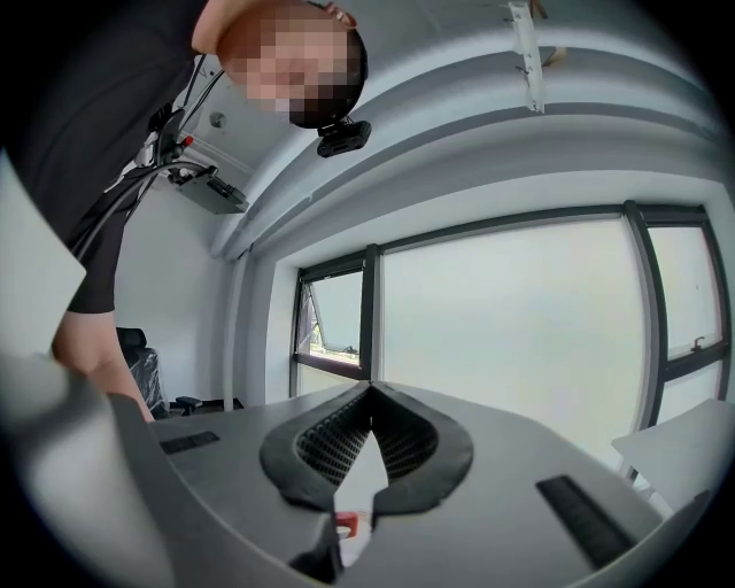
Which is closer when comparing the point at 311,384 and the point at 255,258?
the point at 311,384

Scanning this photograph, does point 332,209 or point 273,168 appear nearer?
point 273,168

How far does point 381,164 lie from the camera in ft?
2.544

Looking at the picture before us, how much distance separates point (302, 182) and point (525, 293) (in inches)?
51.22

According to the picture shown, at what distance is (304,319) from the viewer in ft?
5.410

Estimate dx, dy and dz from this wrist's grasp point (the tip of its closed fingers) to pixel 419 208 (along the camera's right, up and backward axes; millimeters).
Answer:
(241, 456, -657)

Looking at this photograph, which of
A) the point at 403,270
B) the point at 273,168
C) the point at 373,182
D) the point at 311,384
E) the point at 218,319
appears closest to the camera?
the point at 273,168

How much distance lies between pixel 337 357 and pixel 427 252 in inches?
47.92

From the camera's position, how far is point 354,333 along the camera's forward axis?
57.80 inches

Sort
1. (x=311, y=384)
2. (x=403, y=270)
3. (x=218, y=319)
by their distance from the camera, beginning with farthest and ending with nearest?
(x=218, y=319) → (x=311, y=384) → (x=403, y=270)

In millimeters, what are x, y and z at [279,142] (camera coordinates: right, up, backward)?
(-434, 719, -621)

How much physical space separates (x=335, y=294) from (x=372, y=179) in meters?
0.987

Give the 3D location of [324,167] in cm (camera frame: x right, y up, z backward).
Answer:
(-22.9, 62.7, -74.0)

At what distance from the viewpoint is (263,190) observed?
87.1 centimetres

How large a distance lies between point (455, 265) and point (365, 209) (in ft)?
1.967

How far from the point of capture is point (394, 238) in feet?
3.555

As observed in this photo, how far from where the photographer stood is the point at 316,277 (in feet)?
5.080

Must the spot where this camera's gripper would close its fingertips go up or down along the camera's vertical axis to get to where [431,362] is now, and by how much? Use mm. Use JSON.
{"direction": "down", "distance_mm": 338}

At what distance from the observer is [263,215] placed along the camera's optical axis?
3.600ft

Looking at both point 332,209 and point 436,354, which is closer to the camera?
point 436,354

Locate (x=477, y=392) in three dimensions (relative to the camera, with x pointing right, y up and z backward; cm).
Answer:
(55.1, -51.2, -74.6)

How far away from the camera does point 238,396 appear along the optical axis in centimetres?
160.5

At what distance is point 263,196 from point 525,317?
5.909 ft

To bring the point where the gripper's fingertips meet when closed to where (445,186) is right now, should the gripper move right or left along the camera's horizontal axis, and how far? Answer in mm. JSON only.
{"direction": "right", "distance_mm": 340}

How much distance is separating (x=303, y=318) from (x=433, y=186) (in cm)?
152.8

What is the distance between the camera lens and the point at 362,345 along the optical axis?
1.096 meters

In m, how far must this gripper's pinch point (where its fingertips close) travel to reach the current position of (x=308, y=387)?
1.663
